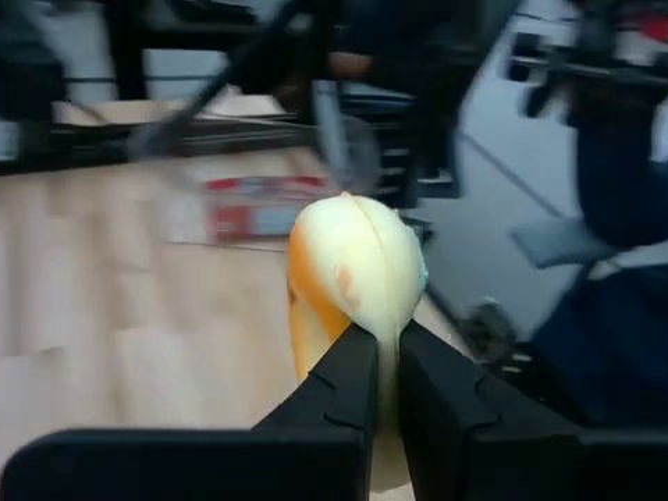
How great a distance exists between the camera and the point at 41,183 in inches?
21.84

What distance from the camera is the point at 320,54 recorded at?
642 mm

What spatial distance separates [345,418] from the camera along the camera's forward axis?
6.0 centimetres

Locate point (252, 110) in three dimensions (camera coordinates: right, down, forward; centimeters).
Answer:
(-13.8, -23.8, 77.1)

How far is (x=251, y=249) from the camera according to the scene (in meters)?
0.531

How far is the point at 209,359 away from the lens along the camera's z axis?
41.5 centimetres

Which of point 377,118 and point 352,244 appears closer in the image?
point 352,244

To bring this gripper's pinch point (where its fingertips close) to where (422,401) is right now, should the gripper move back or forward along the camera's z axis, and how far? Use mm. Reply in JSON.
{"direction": "back", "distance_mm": 31}

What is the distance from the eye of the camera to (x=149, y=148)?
1.989 feet

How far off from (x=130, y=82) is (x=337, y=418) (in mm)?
995

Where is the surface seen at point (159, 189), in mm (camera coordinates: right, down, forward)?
(-225, -78, 584)

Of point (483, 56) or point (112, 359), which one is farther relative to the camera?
point (483, 56)

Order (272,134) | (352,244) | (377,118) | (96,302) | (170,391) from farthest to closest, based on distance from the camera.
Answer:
(377,118)
(272,134)
(96,302)
(170,391)
(352,244)

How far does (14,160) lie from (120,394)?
1.173 ft

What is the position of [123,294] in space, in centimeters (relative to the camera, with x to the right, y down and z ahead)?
(-21.1, 4.4, 45.3)

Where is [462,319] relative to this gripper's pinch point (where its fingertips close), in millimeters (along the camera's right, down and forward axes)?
(122, 52, 358)

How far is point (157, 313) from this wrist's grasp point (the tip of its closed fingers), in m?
0.383

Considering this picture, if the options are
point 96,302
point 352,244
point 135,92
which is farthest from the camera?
point 135,92

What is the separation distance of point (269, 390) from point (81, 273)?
0.233m

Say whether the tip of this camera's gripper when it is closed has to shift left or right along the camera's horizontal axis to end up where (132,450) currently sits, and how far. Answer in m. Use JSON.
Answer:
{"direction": "left", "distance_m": 0.028}

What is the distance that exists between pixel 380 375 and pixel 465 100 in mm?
820

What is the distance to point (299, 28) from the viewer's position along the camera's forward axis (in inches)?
24.87

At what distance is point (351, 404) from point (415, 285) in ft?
0.141

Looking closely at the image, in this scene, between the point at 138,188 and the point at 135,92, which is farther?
the point at 135,92

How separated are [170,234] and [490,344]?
37.0 cm

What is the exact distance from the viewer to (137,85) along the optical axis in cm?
90.5

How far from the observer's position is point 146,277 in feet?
1.553
